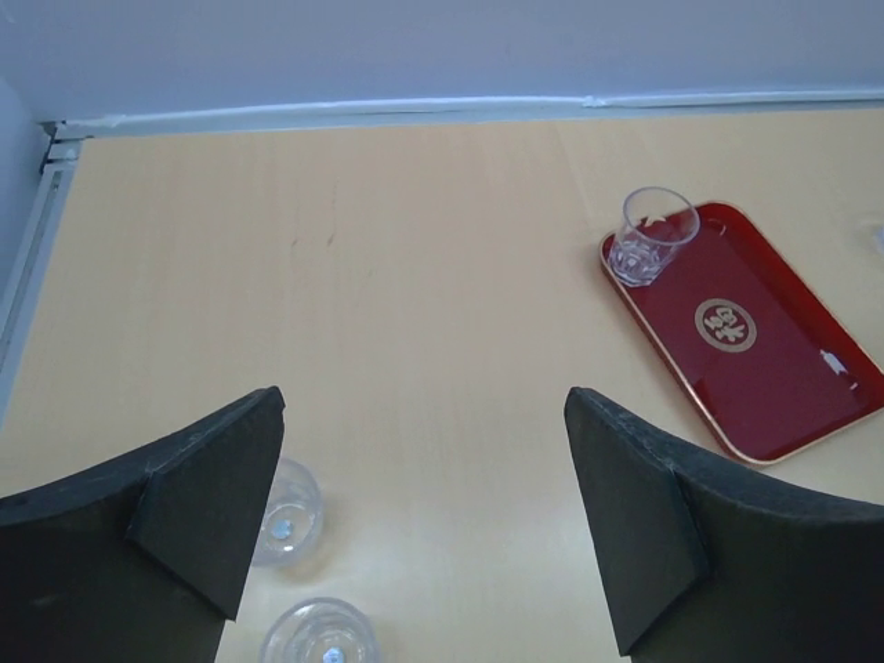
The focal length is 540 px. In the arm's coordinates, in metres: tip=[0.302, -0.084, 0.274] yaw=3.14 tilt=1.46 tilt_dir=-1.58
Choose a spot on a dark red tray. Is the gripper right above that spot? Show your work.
Dark red tray: pixel (768, 366)
Where the gripper would land: (419, 568)
Error right in the image: about 0.297 m
Error up in the image: about 0.160 m
Image right, in the arm's axes = (cos(yaw), sin(yaw)) = (cos(3.14), sin(3.14)) = (-1.000, 0.002)
Image up, in the arm's axes = (-sin(yaw), cos(yaw)) = (-0.002, -1.000)
Move = error right * image right + error up * image up = 0.297 * (-1.000, 0.002) + 0.160 * (-0.002, -1.000) = (-0.297, -0.159) m
Target = tip + move = (0.302, -0.084) + (-0.297, -0.159) = (0.005, -0.243) m
Length of the move = sqrt((-0.297)^2 + (-0.159)^2) = 0.337 m
Lined up (within 0.02 m)? 0.337 >= 0.02, so no
